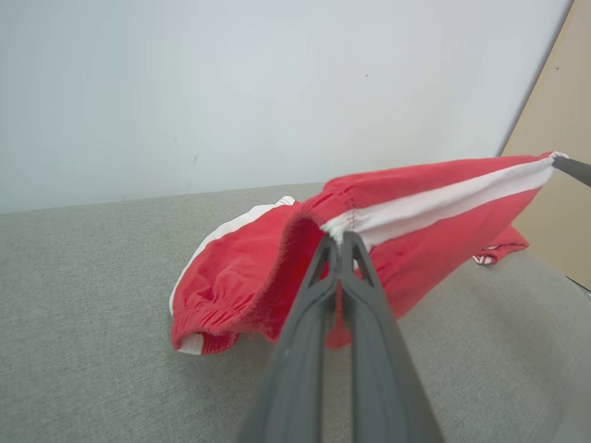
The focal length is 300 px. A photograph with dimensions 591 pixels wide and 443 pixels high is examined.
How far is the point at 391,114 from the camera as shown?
31.82 inches

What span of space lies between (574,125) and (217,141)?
134.4cm

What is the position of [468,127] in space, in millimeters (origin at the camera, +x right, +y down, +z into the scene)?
(638, -350, 1030)

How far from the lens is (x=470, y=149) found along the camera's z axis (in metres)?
1.110

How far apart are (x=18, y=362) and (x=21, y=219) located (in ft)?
0.687

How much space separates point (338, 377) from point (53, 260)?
28.8cm

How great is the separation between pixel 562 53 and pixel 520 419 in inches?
56.56

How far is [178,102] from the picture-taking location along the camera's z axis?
54.5 centimetres

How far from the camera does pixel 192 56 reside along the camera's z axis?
52.2 cm

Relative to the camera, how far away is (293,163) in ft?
2.375

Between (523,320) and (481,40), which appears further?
(481,40)

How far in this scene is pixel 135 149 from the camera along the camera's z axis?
1.796 feet

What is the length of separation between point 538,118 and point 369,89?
93.3cm

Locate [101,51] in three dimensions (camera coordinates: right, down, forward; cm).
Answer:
(-28.0, -24.6, 46.2)

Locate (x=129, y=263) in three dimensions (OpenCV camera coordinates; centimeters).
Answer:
(-16.2, 4.2, 31.0)

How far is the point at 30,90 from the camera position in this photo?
44.6 centimetres

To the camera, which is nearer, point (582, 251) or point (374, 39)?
point (374, 39)

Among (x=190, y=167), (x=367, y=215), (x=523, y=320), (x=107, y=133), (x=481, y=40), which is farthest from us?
(x=481, y=40)

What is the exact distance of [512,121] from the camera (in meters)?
1.185

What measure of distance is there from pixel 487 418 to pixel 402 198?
24.4 centimetres

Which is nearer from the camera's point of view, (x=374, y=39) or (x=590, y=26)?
(x=374, y=39)

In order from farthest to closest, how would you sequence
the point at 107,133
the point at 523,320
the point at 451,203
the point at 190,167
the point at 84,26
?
the point at 190,167 → the point at 107,133 → the point at 84,26 → the point at 523,320 → the point at 451,203

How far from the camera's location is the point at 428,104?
34.02 inches
